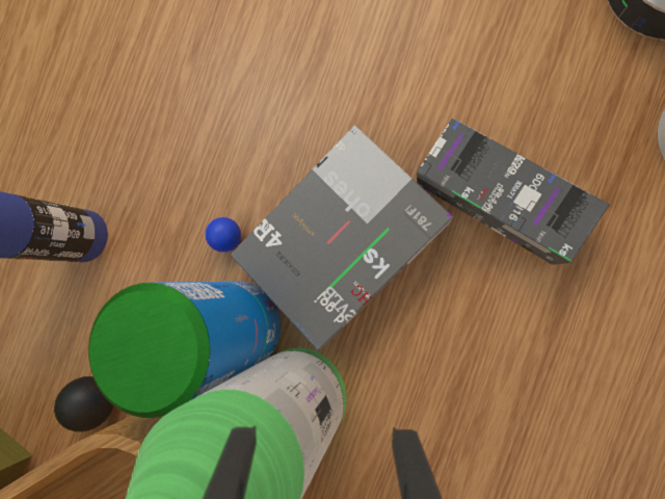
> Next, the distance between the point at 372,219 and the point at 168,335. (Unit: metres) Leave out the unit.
0.140
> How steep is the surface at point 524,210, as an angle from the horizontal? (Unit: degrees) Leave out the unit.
0
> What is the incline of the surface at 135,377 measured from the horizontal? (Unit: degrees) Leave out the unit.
0
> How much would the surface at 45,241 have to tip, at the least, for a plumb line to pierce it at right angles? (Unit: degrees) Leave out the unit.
90
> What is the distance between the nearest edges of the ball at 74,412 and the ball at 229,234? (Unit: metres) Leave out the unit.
0.132
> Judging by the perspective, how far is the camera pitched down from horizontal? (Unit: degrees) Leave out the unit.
79
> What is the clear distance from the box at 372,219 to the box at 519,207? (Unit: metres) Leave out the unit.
0.005
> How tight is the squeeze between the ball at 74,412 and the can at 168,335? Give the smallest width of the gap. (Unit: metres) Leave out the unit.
0.077
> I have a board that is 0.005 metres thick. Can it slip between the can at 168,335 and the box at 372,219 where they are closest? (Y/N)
Y
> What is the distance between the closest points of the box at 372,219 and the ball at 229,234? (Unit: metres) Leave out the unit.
0.010
